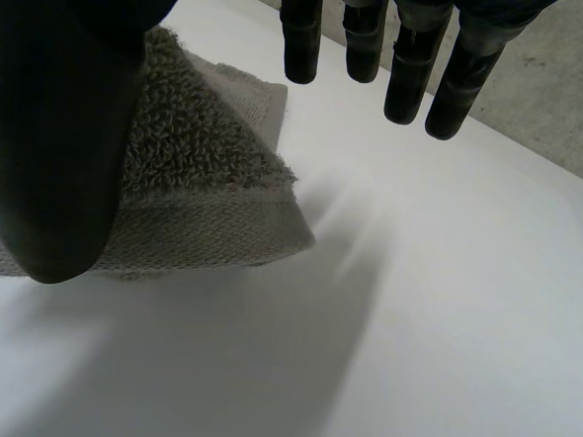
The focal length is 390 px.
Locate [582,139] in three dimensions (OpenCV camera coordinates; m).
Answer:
(0.446, -0.121, 0.598)

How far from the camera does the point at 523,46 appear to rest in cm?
57.6

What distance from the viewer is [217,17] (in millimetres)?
532

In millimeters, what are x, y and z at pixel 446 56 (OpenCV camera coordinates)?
(246, -257, 621)

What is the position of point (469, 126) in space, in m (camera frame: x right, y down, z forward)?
(0.270, -0.140, 0.590)

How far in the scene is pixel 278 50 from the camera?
52.3 centimetres

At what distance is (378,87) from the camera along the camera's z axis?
0.550m

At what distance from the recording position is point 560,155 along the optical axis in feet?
2.033

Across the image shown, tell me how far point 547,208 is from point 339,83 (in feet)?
0.929

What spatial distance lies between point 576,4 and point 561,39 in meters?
0.043

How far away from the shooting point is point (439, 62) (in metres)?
0.627

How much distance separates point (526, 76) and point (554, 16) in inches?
3.24

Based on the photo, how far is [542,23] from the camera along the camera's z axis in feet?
1.822

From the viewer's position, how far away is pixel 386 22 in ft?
2.072

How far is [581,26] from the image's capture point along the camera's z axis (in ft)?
1.775
